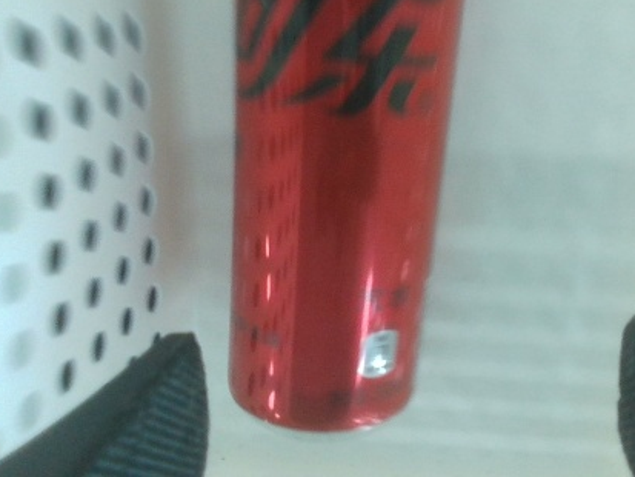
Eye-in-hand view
Should the TCP slide left or right to align with the red cola can near (343, 154)? Left
How far does the hand have to reach forward to get level with the red cola can near (343, 154)? 2.2 inches
